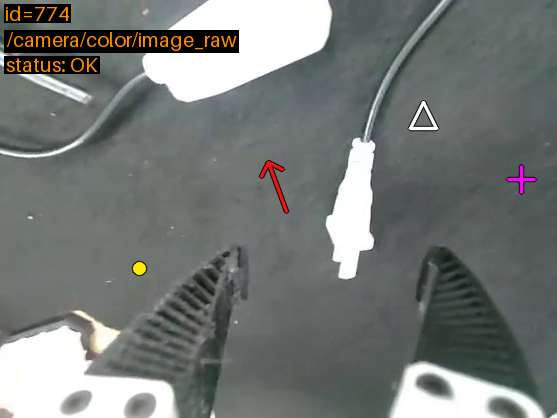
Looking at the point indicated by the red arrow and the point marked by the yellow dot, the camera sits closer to the point indicated by the red arrow.
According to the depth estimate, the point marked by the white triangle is 0.141m from the camera.
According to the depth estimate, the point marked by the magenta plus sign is 0.151m from the camera.
